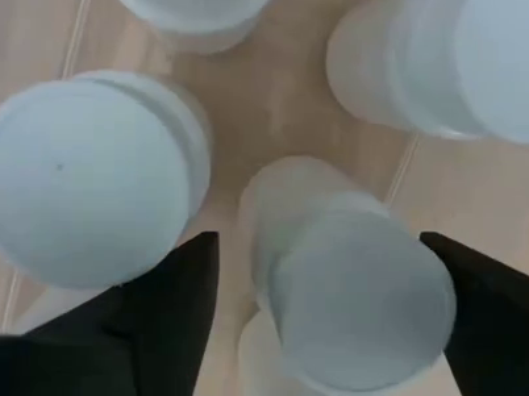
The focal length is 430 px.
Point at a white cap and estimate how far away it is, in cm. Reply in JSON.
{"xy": [79, 166], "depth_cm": 6.6}
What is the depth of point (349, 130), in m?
0.153
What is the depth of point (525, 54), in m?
0.075
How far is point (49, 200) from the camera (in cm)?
6.7
